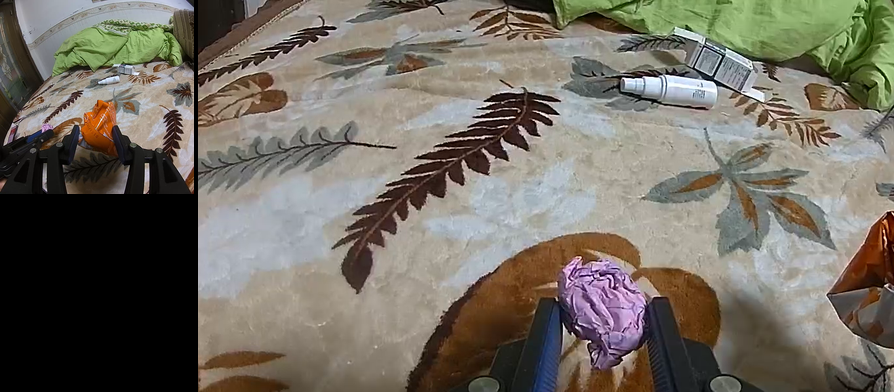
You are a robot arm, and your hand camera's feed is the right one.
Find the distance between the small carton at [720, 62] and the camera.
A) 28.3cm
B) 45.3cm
B)

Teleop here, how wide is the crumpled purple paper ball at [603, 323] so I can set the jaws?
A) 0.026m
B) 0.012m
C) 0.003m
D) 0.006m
A)

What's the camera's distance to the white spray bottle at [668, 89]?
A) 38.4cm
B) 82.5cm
A)

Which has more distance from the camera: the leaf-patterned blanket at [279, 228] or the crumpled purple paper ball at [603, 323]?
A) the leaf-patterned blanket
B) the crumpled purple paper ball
A)

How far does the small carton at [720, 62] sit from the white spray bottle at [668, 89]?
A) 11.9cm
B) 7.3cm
A)

